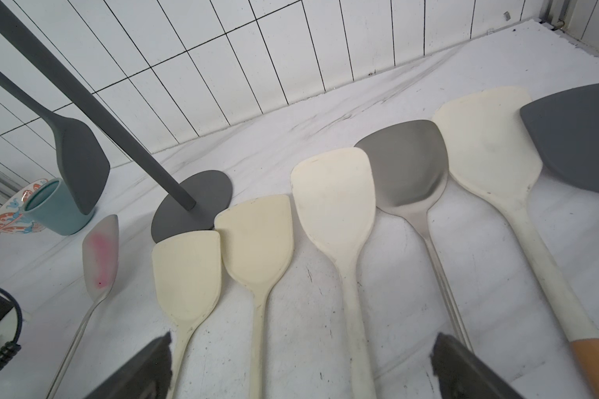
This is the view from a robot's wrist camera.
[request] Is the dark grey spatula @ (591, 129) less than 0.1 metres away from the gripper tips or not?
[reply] No
